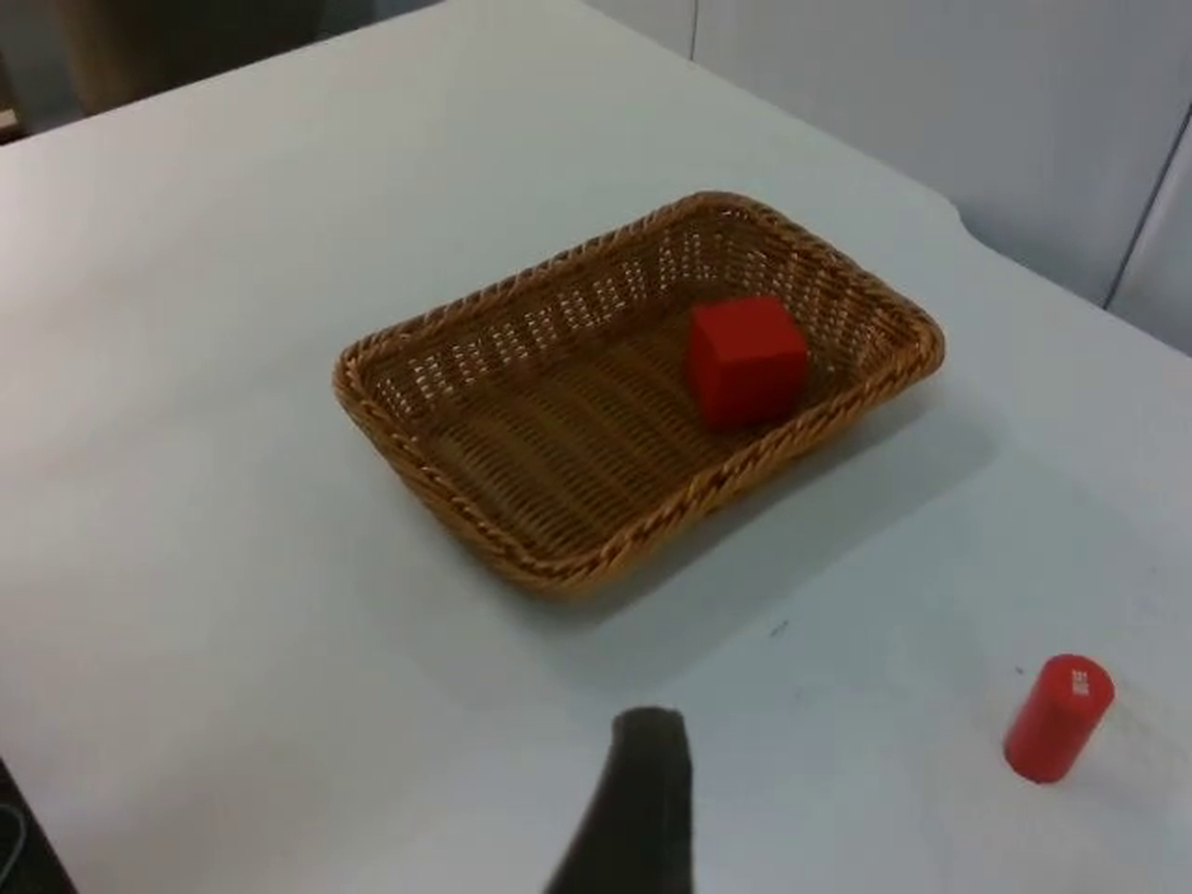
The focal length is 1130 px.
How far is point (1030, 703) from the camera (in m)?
0.48
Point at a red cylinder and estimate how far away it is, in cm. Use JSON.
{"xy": [1060, 716], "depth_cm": 47.0}
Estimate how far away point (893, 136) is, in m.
0.86
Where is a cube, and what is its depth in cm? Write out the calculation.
Location: (745, 360)
Endpoints: (739, 299), (755, 427)
Size in the image = sqrt((755 - 739)**2 + (427 - 299)**2) = 129 px
Physical size ~ 7.2 cm
Depth = focal length * physical size / size in the image = 1130 * 7.2 / 129 = 63.1 cm
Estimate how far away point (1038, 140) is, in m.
0.77
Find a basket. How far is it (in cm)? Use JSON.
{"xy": [468, 438], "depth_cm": 63.0}
